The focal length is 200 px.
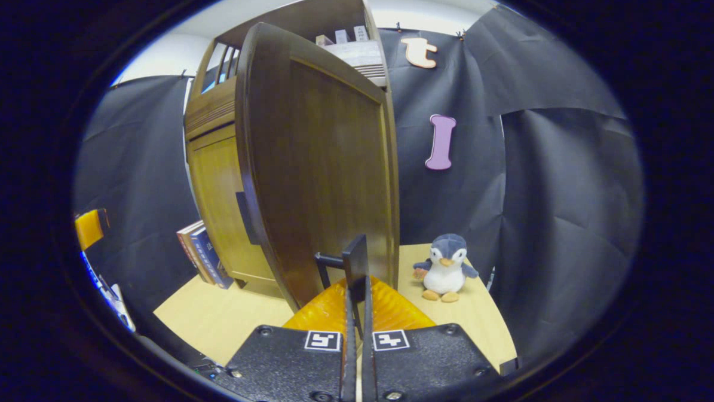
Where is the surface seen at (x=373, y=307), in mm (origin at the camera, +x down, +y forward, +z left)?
(71, 96, -9)

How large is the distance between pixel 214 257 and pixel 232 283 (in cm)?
15.6

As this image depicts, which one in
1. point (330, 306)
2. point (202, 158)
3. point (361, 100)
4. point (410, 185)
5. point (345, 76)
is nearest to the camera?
point (330, 306)

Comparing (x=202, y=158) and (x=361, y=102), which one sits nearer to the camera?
(x=361, y=102)

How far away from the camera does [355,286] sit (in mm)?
120

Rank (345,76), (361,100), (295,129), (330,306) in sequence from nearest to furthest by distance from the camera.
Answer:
(330,306), (295,129), (345,76), (361,100)

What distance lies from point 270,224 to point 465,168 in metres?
0.960

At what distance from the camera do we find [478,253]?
2.962ft

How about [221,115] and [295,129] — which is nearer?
[295,129]

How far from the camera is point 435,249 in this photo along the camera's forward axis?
1.489 feet

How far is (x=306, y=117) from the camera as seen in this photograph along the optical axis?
0.476 ft

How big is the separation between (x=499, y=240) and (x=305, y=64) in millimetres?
1144

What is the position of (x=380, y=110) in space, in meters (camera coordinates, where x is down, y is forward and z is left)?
(-0.175, 0.293, -0.041)

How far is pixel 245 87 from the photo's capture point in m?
0.084

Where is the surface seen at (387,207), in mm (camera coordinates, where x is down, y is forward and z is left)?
(14, 349, -56)

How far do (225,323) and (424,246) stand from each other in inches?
33.33

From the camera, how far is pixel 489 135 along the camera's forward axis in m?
0.757

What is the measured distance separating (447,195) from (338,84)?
0.865m

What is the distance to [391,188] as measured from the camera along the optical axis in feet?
1.133

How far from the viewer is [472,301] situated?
0.412 metres

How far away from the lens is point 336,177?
195mm

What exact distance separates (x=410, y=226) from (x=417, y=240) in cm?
11.2

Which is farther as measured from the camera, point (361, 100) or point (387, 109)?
point (387, 109)
